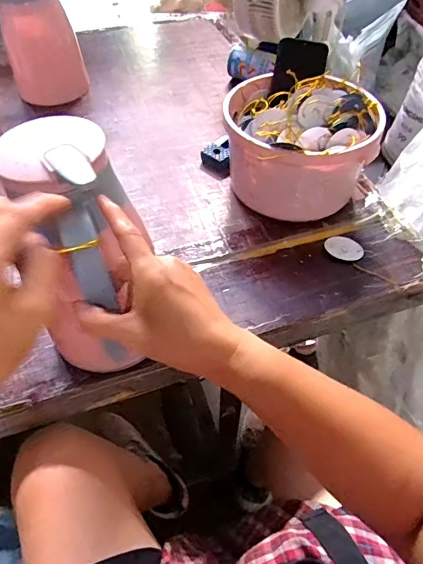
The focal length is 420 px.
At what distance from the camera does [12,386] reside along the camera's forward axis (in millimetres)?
472

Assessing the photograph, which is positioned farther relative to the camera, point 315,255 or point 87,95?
point 87,95

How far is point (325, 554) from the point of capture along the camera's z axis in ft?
1.36

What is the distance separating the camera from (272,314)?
529 millimetres

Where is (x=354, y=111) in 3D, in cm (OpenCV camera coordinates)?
(19.2, -22.8, 55.1)

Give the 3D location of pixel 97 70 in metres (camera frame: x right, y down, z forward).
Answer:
(-0.263, -0.489, 0.948)

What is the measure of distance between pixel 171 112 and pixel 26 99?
0.31m

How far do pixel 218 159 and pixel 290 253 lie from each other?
224 millimetres

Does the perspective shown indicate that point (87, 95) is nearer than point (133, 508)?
No

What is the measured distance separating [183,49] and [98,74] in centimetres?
24.2

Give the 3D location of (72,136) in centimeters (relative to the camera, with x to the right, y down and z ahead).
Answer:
(-10.8, -11.3, 32.2)

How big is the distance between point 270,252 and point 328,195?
0.13 metres

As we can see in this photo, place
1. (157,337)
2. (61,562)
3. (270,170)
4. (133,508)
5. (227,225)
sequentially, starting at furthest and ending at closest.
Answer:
1. (227,225)
2. (270,170)
3. (133,508)
4. (61,562)
5. (157,337)

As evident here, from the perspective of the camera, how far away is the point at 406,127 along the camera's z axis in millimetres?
1668

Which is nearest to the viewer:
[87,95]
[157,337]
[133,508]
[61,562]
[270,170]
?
[157,337]

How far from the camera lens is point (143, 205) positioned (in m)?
0.65

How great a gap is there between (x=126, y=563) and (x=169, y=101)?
0.80 metres

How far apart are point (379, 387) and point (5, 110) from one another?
0.88 meters

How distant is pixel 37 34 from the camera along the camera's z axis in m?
0.79

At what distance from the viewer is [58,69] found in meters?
0.84

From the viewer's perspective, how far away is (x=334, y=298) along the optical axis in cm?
54.5

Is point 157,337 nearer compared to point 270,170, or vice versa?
point 157,337

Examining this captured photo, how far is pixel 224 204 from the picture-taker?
0.65 metres
